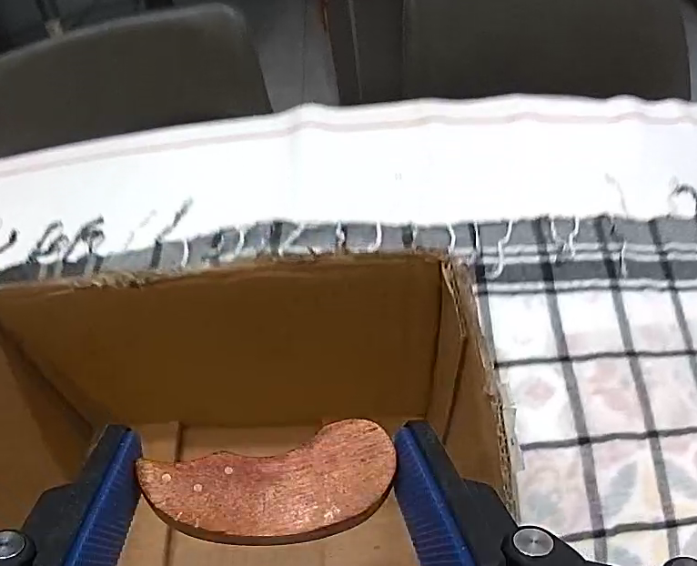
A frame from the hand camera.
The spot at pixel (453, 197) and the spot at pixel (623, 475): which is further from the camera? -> The spot at pixel (453, 197).
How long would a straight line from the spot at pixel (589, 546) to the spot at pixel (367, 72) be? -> 160.8 centimetres.
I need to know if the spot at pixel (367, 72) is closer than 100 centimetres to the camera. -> No.
